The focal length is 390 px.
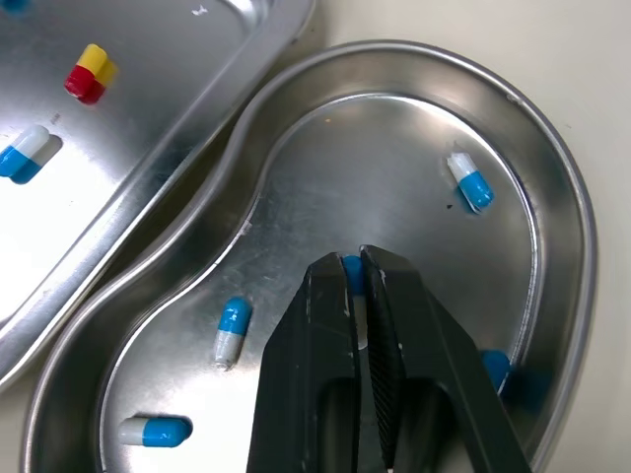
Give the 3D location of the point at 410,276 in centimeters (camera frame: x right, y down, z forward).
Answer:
(1.9, 0.8, 8.0)

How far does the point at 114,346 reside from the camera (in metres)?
0.11

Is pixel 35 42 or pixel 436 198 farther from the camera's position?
pixel 35 42

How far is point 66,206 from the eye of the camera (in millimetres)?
134

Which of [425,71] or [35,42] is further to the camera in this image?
[35,42]

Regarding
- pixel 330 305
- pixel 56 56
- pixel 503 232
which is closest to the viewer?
pixel 330 305

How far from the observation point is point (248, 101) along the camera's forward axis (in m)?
0.12

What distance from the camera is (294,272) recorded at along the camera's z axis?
122 mm

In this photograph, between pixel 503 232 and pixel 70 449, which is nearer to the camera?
pixel 70 449

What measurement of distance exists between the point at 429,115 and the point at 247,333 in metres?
0.09

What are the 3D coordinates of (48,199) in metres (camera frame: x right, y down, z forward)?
(-0.095, -0.014, 0.135)

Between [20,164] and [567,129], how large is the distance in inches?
7.57

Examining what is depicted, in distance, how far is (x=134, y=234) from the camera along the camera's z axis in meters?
0.11

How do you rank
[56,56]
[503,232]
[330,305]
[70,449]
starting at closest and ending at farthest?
1. [330,305]
2. [70,449]
3. [503,232]
4. [56,56]

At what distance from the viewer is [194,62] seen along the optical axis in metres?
0.15

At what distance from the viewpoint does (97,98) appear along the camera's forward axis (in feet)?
0.48

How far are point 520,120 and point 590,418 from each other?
88 millimetres

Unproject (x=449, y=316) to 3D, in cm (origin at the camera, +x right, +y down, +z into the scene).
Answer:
(2.4, 1.4, 7.0)

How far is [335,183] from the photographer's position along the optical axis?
0.13 m

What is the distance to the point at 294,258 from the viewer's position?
0.12 meters

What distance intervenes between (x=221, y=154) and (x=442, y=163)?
7.3 cm

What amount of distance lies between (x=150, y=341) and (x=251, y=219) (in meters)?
0.05

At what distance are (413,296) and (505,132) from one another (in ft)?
0.25
